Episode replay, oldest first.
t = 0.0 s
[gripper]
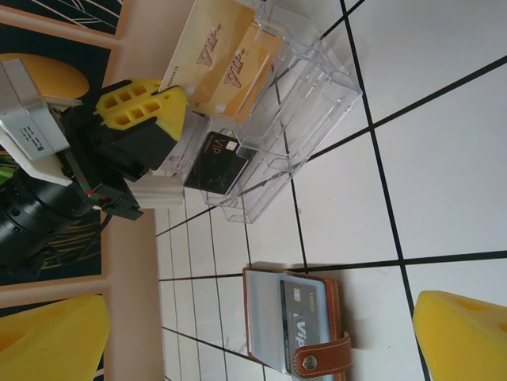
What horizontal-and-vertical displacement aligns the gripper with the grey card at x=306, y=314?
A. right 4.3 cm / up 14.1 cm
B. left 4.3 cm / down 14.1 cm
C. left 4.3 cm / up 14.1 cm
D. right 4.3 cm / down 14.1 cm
D
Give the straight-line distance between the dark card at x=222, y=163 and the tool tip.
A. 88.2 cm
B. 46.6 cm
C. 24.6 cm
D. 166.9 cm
C
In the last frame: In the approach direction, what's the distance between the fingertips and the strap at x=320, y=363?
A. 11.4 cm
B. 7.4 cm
B
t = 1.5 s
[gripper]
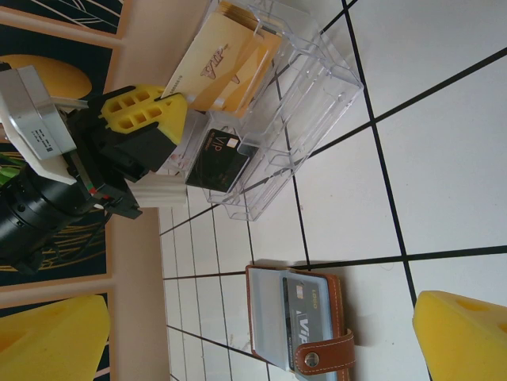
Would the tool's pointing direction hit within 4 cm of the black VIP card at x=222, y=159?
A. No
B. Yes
A
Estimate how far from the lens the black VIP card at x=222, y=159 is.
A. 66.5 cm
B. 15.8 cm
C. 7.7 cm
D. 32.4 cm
D
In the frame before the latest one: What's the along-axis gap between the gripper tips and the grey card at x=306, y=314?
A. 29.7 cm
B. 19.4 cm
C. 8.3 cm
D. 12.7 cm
D
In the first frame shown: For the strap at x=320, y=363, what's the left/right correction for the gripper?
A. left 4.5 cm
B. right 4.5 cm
B
